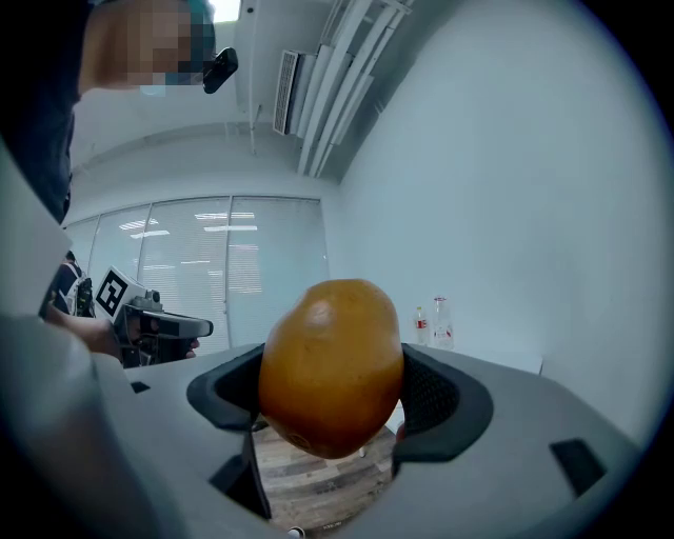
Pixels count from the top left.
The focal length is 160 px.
Q1. How do the fruit @ (330, 366) and point (364, 231) compare, which is closer to the camera? Answer in JSON.
A1. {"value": "fruit @ (330, 366)"}

Q2. How much distance separates the camera from point (404, 287)? (Unit: m) Answer in JSON.
A2. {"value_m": 1.09}

Q3. Find the depth of point (324, 139). (Unit: m) Answer in JSON.
A3. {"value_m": 1.54}

Q4. Quick one: how much further out is point (246, 158) than point (216, 228)? (Unit: m) Answer in JSON.
A4. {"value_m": 0.30}

